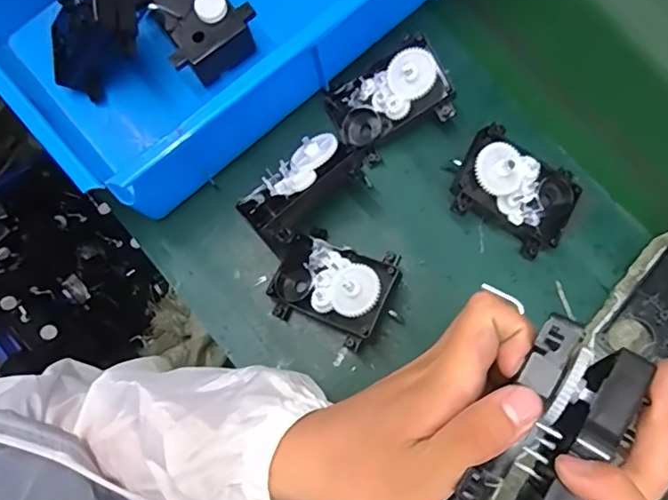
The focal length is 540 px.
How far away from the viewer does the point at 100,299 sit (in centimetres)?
106.9

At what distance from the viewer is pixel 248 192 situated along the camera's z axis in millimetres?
478

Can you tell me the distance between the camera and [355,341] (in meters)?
0.416

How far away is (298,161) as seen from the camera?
446mm

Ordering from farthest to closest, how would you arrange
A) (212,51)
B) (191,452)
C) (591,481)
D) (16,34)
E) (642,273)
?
(16,34) → (212,51) → (642,273) → (191,452) → (591,481)

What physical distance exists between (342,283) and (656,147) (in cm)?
33.6

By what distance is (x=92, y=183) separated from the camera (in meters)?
0.403

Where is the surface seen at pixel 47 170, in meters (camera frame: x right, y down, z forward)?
(-0.584, -0.158, 1.131)

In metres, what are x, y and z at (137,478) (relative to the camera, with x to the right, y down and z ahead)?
(-0.117, 0.137, 0.316)

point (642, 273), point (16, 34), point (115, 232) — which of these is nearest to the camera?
point (642, 273)

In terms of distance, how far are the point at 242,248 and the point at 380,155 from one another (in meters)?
0.147

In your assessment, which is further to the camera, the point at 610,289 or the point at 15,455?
the point at 610,289

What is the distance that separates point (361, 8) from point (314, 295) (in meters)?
0.222

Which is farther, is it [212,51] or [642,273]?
[212,51]

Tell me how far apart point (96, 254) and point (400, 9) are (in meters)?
0.833

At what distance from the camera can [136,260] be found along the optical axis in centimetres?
111.3

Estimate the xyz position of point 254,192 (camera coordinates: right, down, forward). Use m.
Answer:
(-0.068, -0.048, 0.471)

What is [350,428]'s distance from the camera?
254 mm

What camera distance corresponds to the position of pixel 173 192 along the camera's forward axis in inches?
18.14

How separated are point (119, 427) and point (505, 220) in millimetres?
325

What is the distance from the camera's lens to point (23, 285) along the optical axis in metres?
1.029

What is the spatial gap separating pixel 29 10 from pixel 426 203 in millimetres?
415

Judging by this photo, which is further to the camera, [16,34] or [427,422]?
[16,34]
